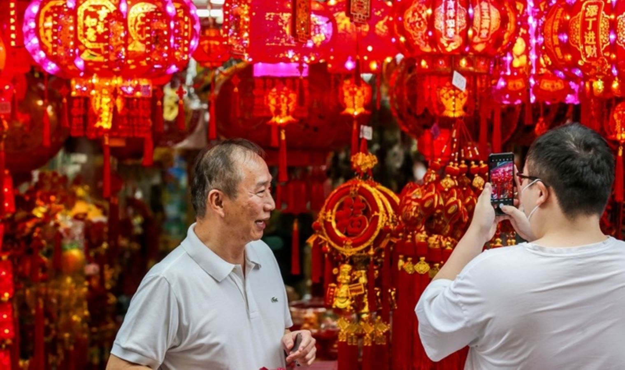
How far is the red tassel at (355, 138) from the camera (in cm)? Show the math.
Edges: (355, 117), (354, 154)
True size ≈ 15.9 cm
Size in the image = √((355 − 354)² + (154 − 117)²) = 37 px
Focal length ≈ 1050 px
Depth = focal length × true size ÷ size in the image = 1050 × 15.9 ÷ 37 = 451.2 cm
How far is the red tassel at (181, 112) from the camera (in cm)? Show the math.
Edges: (179, 98), (181, 130)
True size ≈ 14.5 cm
Size in the image = √((181 − 179)² + (130 − 98)²) = 32 px
Depth = focal length × true size ÷ size in the image = 1050 × 14.5 ÷ 32 = 475.8 cm
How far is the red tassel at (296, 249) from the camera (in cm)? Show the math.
Edges: (297, 217), (295, 275)
True size ≈ 27.8 cm
Size in the image = √((297 − 295)² + (275 − 217)²) = 58 px
Depth = focal length × true size ÷ size in the image = 1050 × 27.8 ÷ 58 = 503.3 cm
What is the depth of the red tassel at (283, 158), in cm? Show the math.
Edges: (283, 127), (282, 182)
True size ≈ 23.9 cm
Size in the image = √((283 − 282)² + (182 − 127)²) = 55 px
Depth = focal length × true size ÷ size in the image = 1050 × 23.9 ÷ 55 = 456.3 cm
